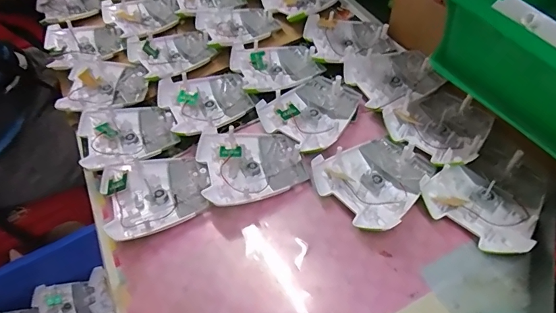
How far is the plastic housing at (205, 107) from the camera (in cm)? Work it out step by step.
Opposite edges: (158, 106), (253, 100)
Actual span ≈ 11.6 cm
Span in the image = √((253 − 158)² + (106 − 100)²) = 95 px
Focal length ≈ 400 px
Distance from the camera = focal length × actual span / span in the image = 400 × 11.6 / 95 = 48.8 cm
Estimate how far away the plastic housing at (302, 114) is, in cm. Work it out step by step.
Opposite edges: (266, 132), (358, 92)
Actual span ≈ 11.7 cm
Span in the image = √((358 − 266)² + (132 − 92)²) = 100 px
Distance from the camera = focal length × actual span / span in the image = 400 × 11.7 / 100 = 46.8 cm
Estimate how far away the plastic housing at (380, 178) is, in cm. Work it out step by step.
Opposite edges: (310, 168), (436, 168)
Actual span ≈ 12.6 cm
Span in the image = 436 − 310 = 126 px
Distance from the camera = focal length × actual span / span in the image = 400 × 12.6 / 126 = 40.0 cm
